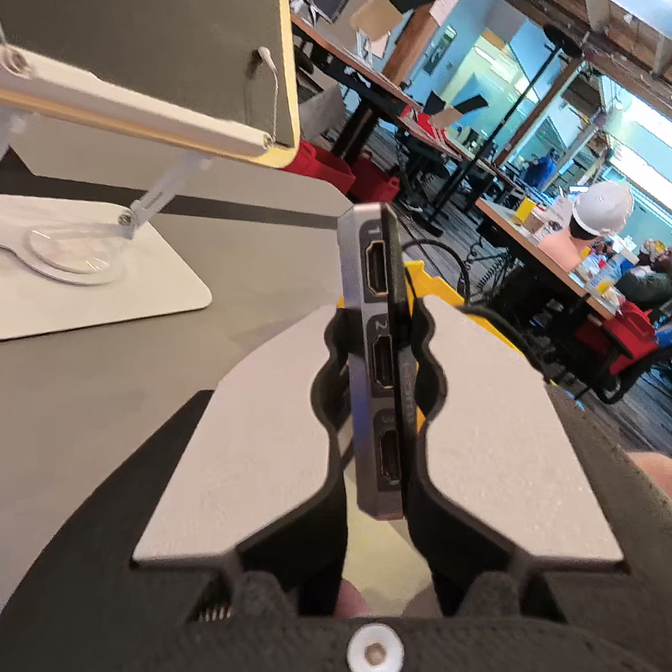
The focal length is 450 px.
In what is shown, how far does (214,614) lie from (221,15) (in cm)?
45.2

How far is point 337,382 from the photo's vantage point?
0.101m

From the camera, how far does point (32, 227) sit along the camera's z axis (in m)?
0.428

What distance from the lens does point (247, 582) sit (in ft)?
0.197

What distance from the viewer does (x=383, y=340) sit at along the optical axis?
128 mm

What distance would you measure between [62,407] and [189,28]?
295 mm

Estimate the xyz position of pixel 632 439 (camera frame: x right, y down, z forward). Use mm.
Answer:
(2410, 838, 3383)

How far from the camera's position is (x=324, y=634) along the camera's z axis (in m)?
0.050

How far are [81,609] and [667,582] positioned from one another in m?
0.076

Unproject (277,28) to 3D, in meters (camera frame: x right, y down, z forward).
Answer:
(-0.052, -0.296, 0.447)

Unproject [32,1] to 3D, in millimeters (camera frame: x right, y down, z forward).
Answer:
(-167, -187, 275)

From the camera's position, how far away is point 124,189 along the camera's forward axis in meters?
0.573

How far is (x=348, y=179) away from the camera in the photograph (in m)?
3.122

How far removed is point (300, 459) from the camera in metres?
0.078

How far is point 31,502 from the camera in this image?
0.273 meters
